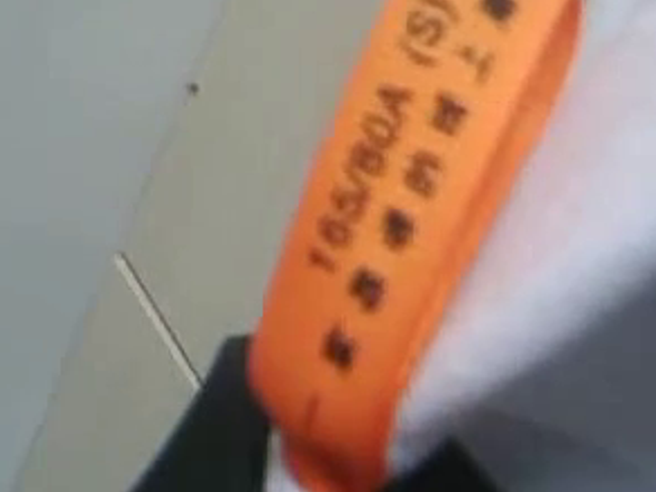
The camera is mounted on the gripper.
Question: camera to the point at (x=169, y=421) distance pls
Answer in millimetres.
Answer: 642 mm

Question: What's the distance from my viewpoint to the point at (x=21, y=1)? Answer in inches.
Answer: 19.4 in

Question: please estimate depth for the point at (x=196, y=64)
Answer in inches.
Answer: 23.1 in

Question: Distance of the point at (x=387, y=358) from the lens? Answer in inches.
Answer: 3.2 in

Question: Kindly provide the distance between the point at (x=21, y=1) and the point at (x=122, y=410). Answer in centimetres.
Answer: 28.1 cm

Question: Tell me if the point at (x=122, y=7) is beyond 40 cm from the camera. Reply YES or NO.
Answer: YES

